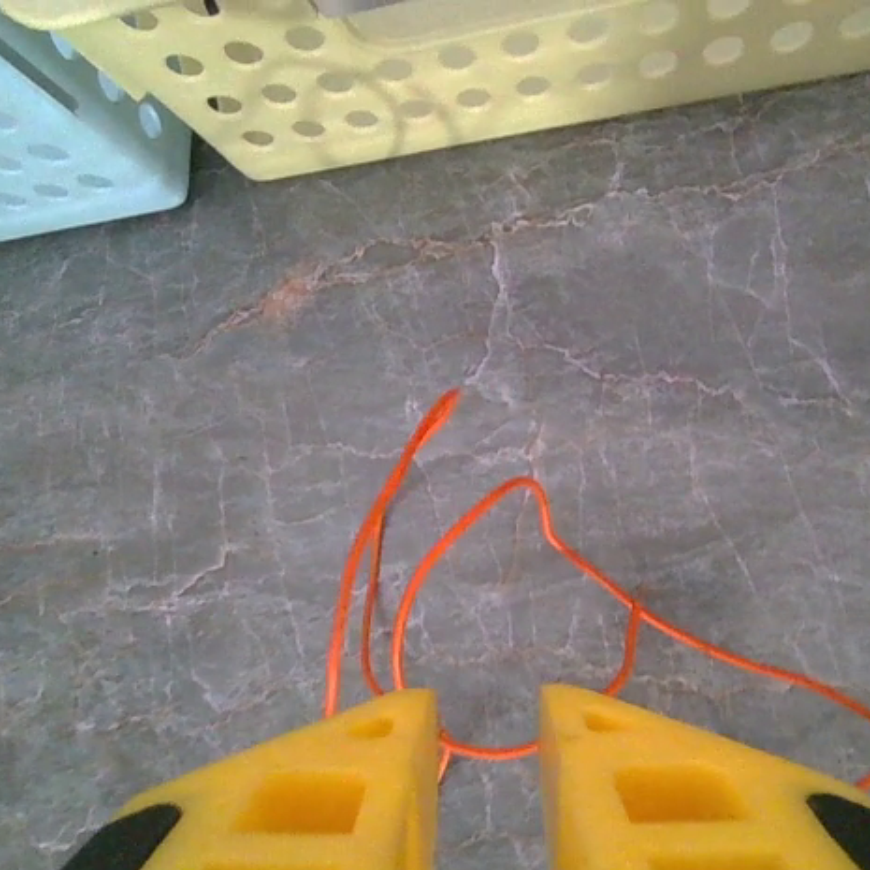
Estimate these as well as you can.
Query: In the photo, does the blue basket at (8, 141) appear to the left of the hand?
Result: yes
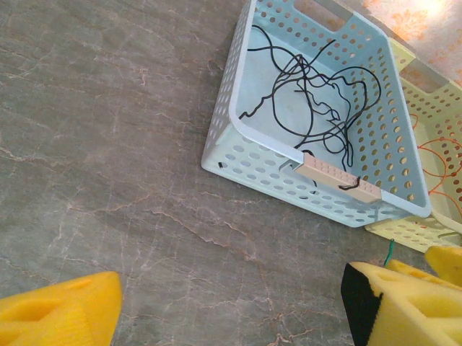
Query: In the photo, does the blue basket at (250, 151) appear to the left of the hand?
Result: no
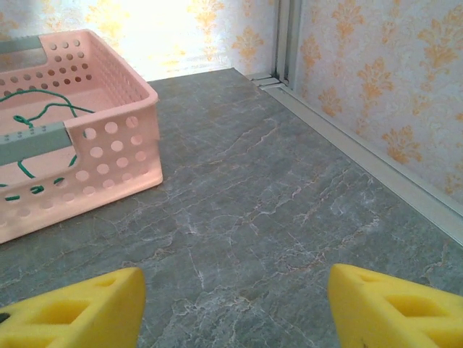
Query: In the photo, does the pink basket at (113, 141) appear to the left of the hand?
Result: yes
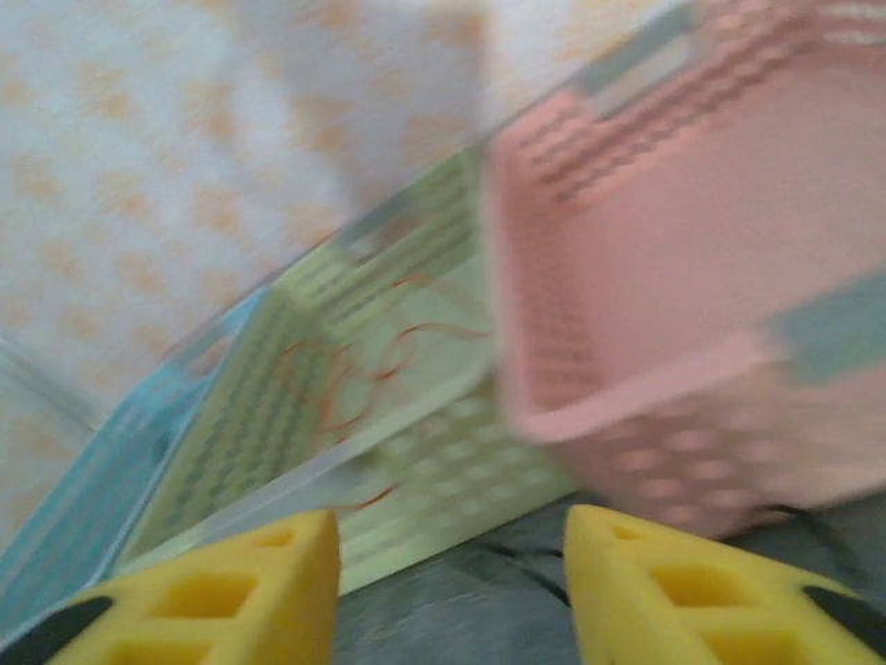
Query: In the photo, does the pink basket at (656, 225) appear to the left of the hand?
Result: no
